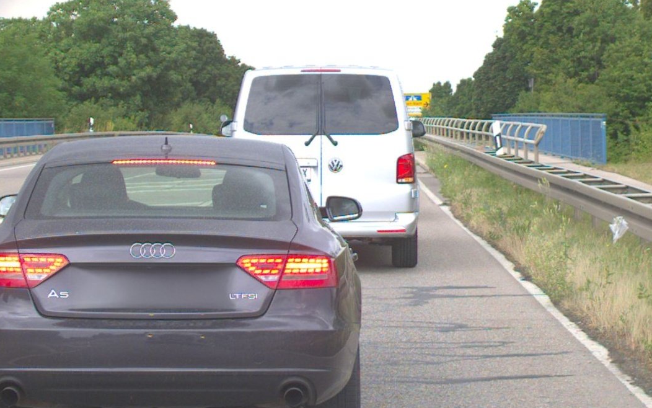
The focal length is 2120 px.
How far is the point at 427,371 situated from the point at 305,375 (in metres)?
4.00

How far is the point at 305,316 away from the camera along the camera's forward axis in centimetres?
890

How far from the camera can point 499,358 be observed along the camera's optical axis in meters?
13.5

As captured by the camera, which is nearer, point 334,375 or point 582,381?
point 334,375

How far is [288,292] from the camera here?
895 cm

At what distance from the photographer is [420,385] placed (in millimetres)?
12111

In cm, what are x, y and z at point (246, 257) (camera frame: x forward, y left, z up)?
(892, 33, -22)

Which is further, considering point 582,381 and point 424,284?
point 424,284

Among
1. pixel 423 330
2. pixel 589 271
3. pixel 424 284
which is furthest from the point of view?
pixel 424 284

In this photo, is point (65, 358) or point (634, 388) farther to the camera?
point (634, 388)

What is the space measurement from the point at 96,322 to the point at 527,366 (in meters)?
4.70

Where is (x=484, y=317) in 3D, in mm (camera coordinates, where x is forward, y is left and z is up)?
(15968, -1196, -850)

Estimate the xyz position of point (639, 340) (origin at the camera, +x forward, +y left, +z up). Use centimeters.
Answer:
(1401, -207, -90)

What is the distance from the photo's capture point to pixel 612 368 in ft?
42.3

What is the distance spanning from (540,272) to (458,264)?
1.32 metres

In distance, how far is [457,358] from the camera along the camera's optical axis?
13.5 m

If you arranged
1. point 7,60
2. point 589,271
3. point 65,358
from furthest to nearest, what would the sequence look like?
point 7,60
point 589,271
point 65,358

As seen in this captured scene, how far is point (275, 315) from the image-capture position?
8.87 metres

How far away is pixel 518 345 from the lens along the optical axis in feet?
46.1

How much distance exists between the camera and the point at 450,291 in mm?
18310

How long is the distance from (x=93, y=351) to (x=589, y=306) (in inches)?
322

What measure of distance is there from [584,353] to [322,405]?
4746 millimetres

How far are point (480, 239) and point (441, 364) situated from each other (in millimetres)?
12219
